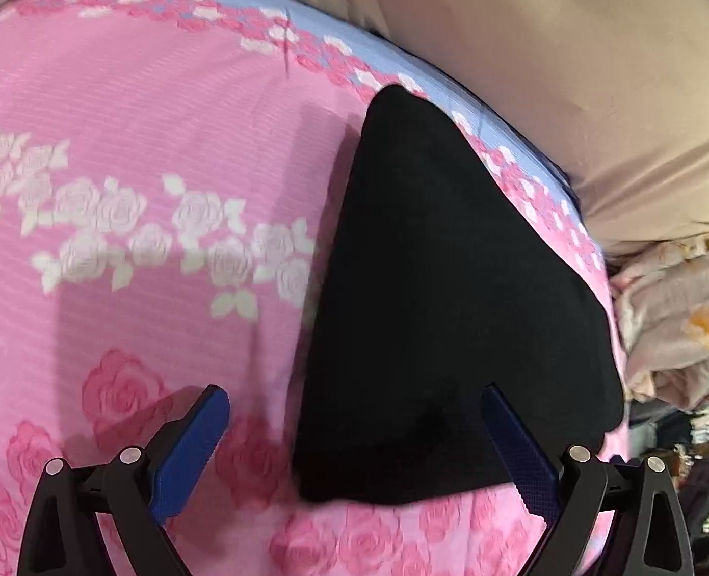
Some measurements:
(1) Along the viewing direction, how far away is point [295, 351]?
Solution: I'd say 13.5 centimeters.
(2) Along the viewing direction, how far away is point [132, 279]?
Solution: I'd say 10.6 centimeters.
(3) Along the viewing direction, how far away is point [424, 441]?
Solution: I'd say 11.0 centimeters.
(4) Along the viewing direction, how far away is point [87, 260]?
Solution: I'd say 9.6 centimeters.
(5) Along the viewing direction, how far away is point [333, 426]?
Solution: I'd say 10.6 centimeters.
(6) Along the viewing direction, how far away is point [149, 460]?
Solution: I'd say 6.1 centimeters.
